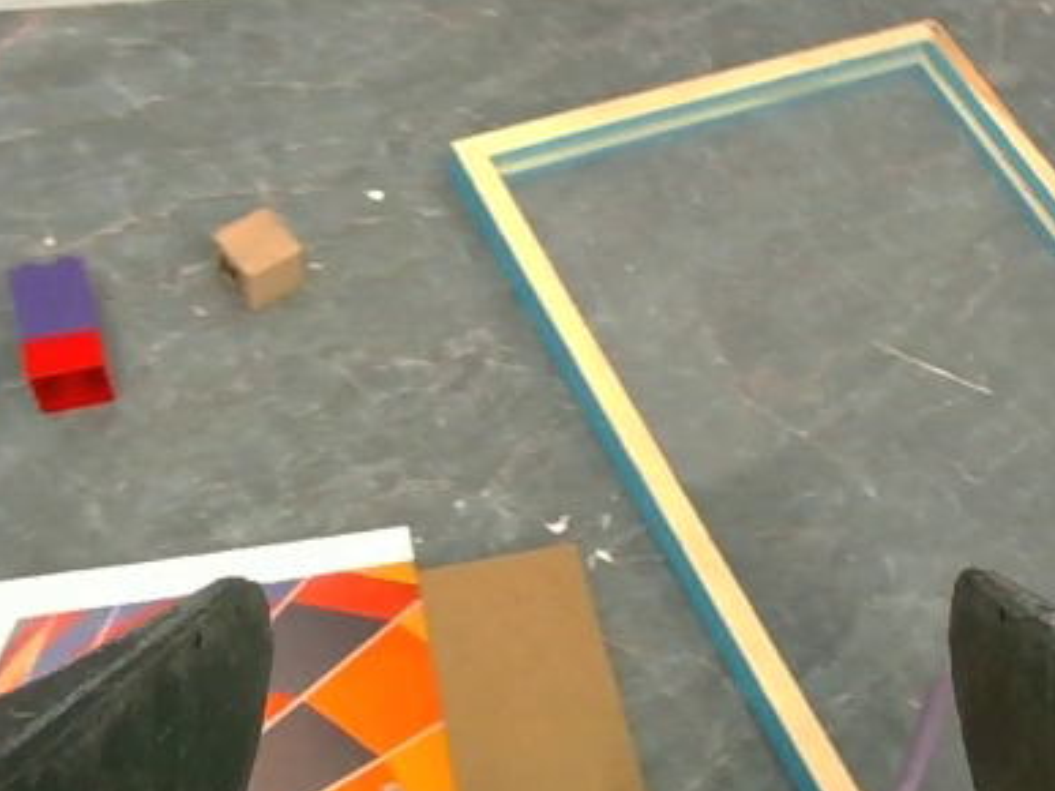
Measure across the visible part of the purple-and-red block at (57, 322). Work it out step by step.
True size: about 6.5 cm
Endpoints: (46, 262), (74, 406)
Apparent size = sqrt((74 - 46)^2 + (406 - 262)^2) = 147 px
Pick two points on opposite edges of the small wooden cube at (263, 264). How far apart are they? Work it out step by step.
True size: about 4.1 cm
Endpoints: (240, 218), (280, 298)
Apparent size = sqrt((280 - 240)^2 + (298 - 218)^2) = 89 px
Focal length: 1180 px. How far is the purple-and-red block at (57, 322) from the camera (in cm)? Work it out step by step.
Depth = focal length * true size / apparent size = 1180 * 6.5 / 147 = 52.2 cm
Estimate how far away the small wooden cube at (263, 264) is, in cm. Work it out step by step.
Depth = focal length * true size / apparent size = 1180 * 4.1 / 89 = 54.4 cm
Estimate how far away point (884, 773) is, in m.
0.527
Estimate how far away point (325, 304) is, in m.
0.574
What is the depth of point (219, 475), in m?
0.522
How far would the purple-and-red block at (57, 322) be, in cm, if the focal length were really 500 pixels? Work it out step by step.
Depth = focal length * true size / apparent size = 500 * 6.5 / 147 = 22.1 cm
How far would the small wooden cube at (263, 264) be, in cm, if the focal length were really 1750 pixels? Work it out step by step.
Depth = focal length * true size / apparent size = 1750 * 4.1 / 89 = 80.6 cm
